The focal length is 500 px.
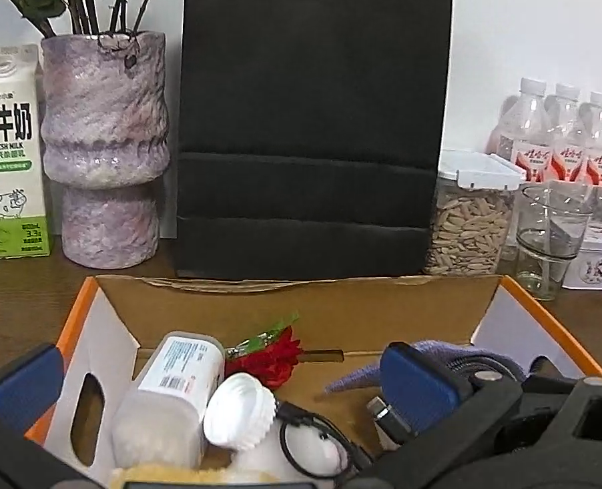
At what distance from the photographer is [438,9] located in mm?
417

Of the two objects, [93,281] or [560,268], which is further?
[560,268]

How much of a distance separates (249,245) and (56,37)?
278 mm

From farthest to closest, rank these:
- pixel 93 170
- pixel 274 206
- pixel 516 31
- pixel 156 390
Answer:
1. pixel 516 31
2. pixel 274 206
3. pixel 93 170
4. pixel 156 390

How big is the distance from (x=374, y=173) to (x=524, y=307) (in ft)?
0.649

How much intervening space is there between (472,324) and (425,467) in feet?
1.209

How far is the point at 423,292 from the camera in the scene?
38.7 cm

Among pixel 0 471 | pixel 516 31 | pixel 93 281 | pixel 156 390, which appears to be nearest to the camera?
pixel 0 471

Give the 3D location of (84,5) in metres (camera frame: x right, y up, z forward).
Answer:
(-0.188, 0.216, 0.380)

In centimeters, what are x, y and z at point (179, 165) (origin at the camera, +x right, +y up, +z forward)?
(-11.5, 7.6, 46.0)

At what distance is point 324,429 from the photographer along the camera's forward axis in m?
0.256

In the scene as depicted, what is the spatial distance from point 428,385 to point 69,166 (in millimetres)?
417

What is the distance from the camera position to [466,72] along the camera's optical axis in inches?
22.30

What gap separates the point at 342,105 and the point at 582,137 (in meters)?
0.356

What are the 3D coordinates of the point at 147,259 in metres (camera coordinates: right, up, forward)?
(-0.165, -0.016, 0.520)

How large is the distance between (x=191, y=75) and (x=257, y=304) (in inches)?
8.68

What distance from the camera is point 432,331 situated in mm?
406

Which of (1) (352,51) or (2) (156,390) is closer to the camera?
(2) (156,390)

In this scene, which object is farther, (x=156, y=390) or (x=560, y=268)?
(x=560, y=268)

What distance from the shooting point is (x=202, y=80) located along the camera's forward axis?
0.435 m

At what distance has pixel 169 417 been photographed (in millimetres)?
237

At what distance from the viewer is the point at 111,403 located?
0.284 m

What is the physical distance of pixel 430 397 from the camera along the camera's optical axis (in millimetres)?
115
